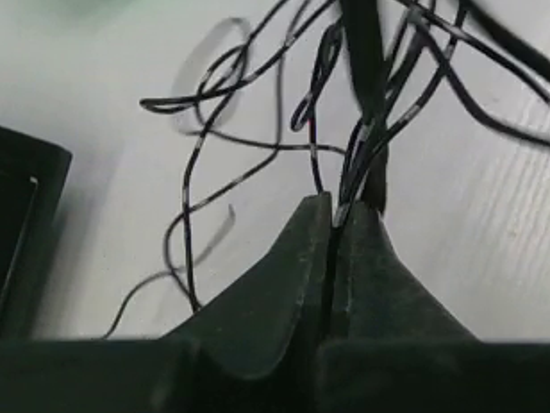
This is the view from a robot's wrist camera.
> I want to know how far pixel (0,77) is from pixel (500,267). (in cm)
23.3
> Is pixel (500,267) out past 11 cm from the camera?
yes
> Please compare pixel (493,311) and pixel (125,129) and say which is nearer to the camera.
pixel (493,311)
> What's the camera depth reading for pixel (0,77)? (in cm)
32.5
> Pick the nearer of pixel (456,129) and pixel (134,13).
pixel (456,129)
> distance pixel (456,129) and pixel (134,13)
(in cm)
15.3
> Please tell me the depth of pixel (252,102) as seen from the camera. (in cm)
27.9
